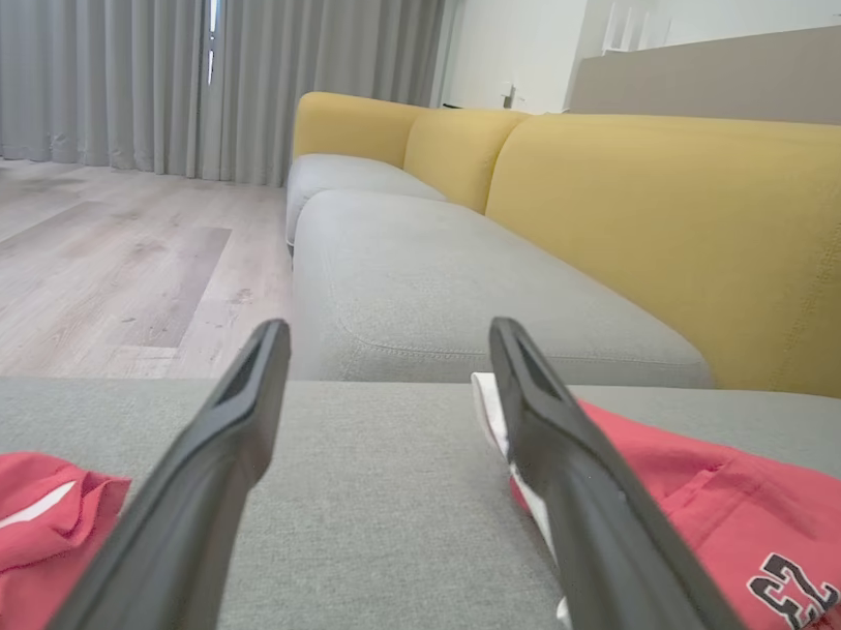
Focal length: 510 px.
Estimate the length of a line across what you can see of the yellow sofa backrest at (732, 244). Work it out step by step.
True span ≈ 40.2 cm
Opposite edges: (713, 370), (751, 122)
Span in the image = √((751 - 713)² + (370 - 122)²) = 251 px
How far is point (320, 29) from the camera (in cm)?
320.1
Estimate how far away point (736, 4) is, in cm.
143.1
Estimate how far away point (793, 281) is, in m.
0.660
